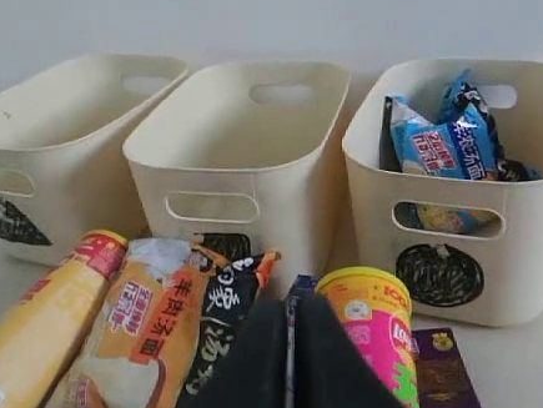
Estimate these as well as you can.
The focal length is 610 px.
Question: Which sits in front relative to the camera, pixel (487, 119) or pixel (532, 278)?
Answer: pixel (532, 278)

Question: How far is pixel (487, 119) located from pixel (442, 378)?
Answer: 271mm

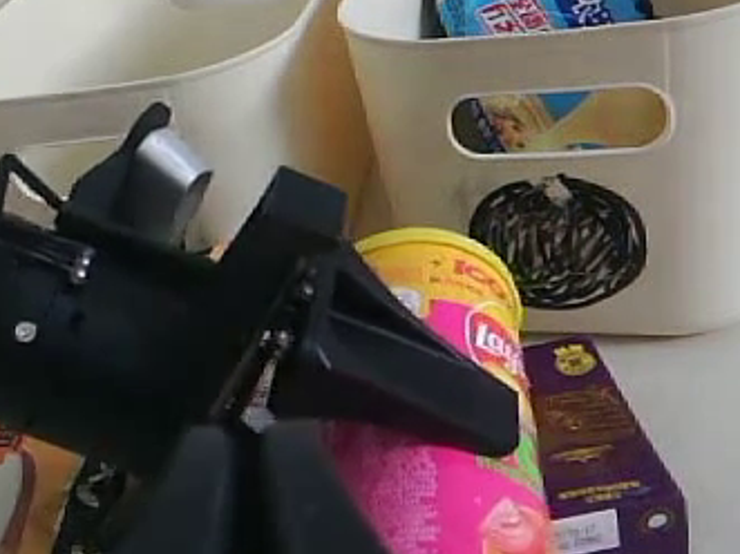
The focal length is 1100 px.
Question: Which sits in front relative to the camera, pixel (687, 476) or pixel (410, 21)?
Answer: pixel (687, 476)

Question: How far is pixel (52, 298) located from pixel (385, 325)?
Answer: 85mm

